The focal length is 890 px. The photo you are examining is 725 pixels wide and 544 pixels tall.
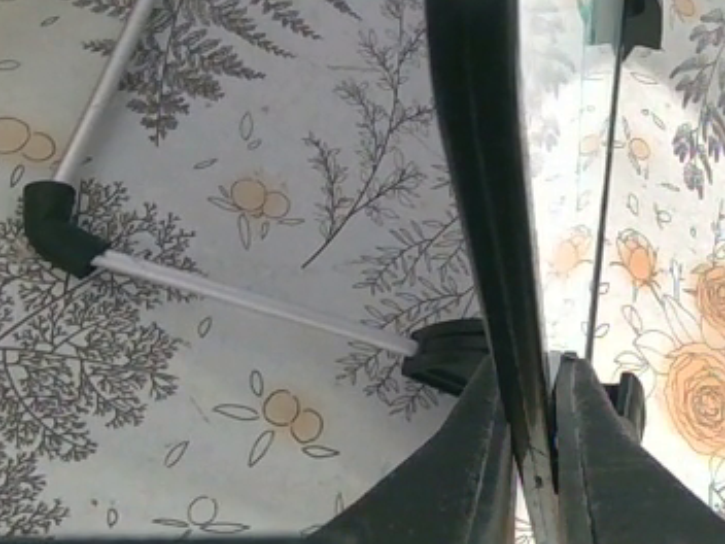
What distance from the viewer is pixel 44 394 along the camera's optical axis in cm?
22.1

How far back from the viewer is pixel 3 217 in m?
0.234

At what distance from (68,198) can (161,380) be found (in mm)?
50

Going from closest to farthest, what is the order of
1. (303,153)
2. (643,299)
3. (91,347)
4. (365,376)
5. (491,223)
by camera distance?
(491,223) < (91,347) < (365,376) < (303,153) < (643,299)

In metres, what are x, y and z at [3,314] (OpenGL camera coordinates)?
(-0.081, -0.010, -0.225)

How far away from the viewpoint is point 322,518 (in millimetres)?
230

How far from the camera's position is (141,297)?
23.7 centimetres

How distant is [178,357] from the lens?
0.768 feet

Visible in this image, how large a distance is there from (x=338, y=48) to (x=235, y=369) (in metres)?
0.111

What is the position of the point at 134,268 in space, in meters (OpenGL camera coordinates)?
(-0.053, 0.001, -0.231)

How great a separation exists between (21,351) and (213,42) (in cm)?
10.5

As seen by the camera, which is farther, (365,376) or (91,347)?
(365,376)

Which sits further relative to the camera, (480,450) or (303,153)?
(303,153)

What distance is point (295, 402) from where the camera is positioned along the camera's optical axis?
239 millimetres

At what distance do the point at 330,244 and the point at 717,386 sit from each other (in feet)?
0.466

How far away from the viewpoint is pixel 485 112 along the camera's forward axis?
7.2 centimetres

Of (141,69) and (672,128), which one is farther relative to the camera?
(672,128)

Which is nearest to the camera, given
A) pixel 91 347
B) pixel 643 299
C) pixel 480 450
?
pixel 480 450

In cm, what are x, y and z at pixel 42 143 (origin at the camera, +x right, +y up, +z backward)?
(-7.9, 3.3, -24.4)

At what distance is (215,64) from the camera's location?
27.1 centimetres

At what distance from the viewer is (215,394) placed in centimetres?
23.4

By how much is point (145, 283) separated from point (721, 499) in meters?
0.187

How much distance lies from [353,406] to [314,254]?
0.146 ft
